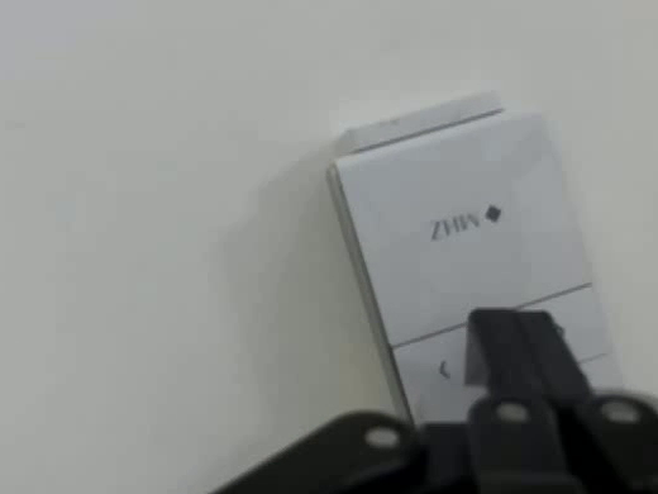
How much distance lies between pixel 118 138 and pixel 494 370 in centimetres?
8.7

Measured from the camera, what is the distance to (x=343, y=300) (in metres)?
0.19

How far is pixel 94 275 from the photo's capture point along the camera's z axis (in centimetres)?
18.0

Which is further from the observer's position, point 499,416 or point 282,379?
point 282,379

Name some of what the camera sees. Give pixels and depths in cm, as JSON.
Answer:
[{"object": "remote control", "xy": [472, 264], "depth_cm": 17.4}, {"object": "diamond", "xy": [492, 215], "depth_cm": 17.5}]

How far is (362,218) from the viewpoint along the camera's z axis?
0.565 feet

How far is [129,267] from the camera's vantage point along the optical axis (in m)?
0.18

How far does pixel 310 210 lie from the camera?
186 mm

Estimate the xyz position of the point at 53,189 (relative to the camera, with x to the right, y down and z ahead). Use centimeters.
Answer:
(-5.3, -1.1, 18.0)

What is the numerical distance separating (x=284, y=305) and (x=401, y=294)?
2.6cm

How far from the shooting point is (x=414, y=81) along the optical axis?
0.19 meters

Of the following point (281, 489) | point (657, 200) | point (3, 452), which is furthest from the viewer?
point (657, 200)

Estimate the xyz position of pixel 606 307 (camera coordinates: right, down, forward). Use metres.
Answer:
(0.058, 0.013, 0.194)

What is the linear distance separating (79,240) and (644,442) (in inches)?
4.37

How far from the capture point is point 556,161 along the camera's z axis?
0.584 feet

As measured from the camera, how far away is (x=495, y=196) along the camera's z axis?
0.18m

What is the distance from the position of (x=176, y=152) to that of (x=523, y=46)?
2.94 inches

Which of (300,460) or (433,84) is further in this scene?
(433,84)
